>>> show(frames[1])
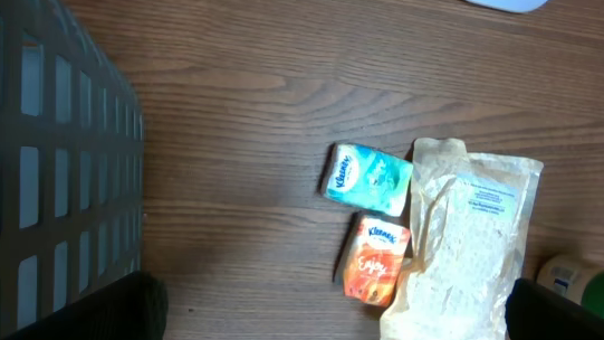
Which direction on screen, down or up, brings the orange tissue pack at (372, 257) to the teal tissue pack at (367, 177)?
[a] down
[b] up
b
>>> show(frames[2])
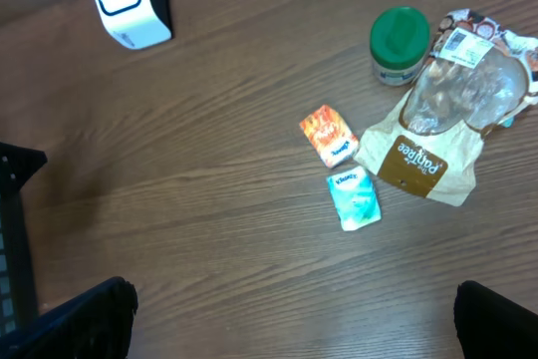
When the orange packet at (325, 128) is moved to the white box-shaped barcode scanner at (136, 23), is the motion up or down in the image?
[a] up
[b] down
a
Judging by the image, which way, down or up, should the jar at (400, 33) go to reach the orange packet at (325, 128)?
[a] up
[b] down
b
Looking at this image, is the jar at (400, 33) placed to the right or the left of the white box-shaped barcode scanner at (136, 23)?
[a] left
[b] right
b
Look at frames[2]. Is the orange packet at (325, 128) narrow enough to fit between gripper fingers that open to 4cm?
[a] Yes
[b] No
b
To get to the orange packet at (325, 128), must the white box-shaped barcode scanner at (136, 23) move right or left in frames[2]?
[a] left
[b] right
b
